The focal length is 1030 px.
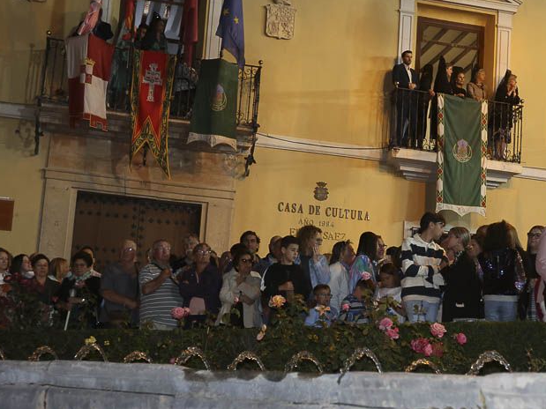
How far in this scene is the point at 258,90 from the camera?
15024 mm

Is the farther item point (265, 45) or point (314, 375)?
point (265, 45)

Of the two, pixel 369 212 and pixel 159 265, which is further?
pixel 369 212

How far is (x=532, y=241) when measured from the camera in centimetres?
876

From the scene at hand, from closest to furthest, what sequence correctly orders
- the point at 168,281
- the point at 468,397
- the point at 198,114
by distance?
the point at 468,397
the point at 168,281
the point at 198,114

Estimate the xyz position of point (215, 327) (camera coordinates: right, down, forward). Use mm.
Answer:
(-395, 851, 7117)

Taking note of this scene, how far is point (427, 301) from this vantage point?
7.96m

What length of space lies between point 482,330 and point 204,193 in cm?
861

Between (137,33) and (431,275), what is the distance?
8278mm

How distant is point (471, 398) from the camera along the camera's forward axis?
9.46 ft

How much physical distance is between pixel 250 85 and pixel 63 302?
251 inches

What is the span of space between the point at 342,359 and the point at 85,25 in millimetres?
9308

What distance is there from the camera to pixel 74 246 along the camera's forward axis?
14.7 meters

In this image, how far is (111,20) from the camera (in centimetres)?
1536

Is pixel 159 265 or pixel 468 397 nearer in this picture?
pixel 468 397

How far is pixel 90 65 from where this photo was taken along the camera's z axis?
14.1 m

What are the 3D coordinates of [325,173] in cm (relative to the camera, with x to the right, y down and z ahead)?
(78, -46, 1521)

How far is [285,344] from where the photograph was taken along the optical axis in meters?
6.15

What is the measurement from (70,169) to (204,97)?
2.12 meters

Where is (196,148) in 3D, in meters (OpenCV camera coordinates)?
(-1.09, -0.80, 14.83)

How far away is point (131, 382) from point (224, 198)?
1064 centimetres

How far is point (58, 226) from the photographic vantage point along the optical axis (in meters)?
14.5

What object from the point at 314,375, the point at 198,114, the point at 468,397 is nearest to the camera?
the point at 468,397
